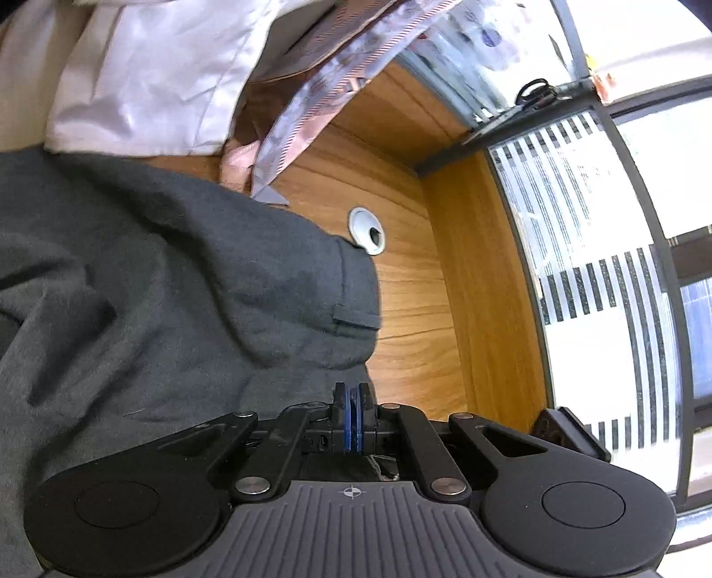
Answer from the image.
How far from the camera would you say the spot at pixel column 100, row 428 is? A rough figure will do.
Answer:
Maybe 13 cm.
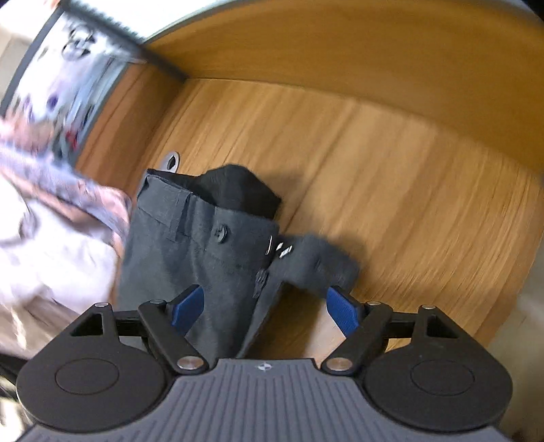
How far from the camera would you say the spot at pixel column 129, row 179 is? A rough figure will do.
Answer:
Maybe 46 cm.
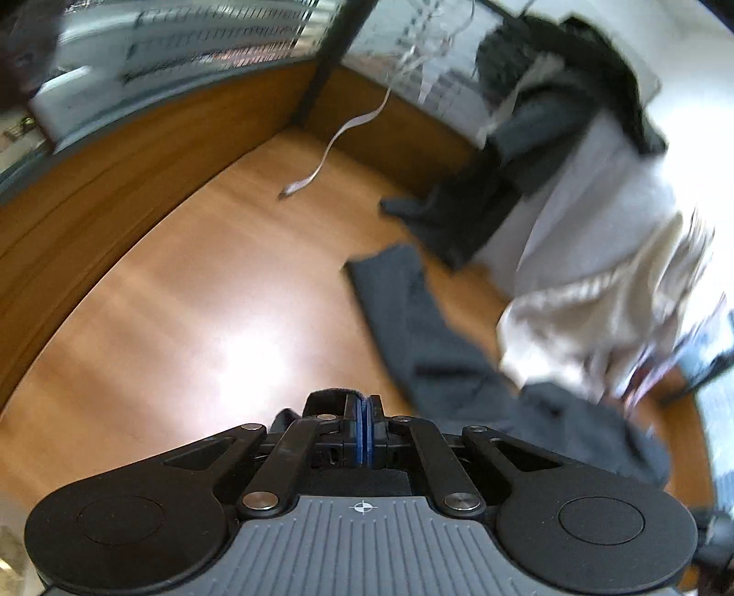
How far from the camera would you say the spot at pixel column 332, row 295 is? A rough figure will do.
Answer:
Maybe 32 cm.
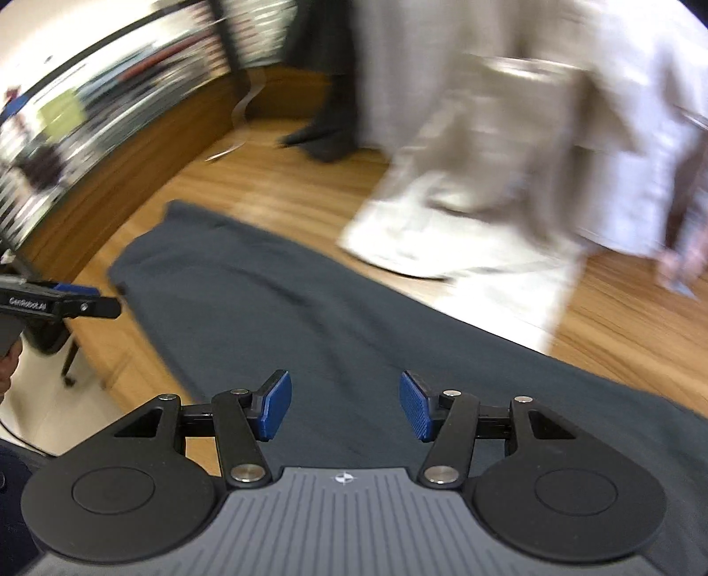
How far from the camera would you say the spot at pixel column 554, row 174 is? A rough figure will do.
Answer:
Maybe 31 cm.
